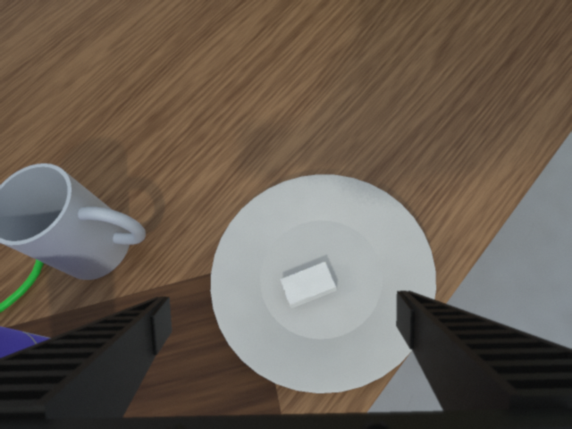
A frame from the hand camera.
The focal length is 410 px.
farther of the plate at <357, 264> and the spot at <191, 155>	spot at <191, 155>
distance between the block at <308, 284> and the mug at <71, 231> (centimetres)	18.5
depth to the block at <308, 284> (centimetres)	31.7
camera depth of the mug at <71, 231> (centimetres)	30.6
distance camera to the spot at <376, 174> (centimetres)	36.9
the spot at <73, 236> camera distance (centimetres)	31.0
